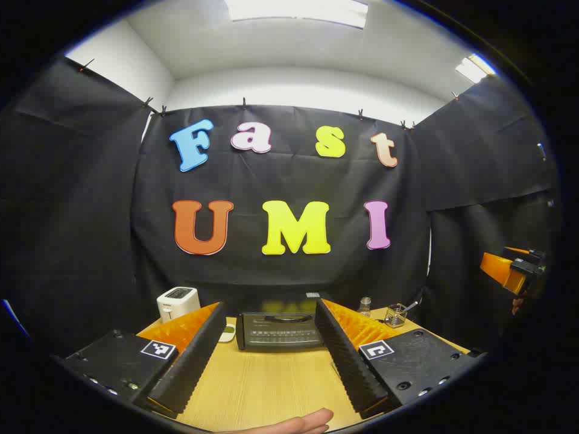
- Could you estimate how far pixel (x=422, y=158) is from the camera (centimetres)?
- 102.4 centimetres.
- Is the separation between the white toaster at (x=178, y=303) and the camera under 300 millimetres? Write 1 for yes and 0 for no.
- 0
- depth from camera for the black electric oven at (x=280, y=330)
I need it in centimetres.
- 52.6 centimetres.
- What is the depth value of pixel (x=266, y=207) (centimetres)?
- 91.8 centimetres.
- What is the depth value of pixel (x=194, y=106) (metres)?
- 0.969 metres.
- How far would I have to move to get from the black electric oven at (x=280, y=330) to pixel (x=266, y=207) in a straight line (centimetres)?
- 62.1 centimetres.
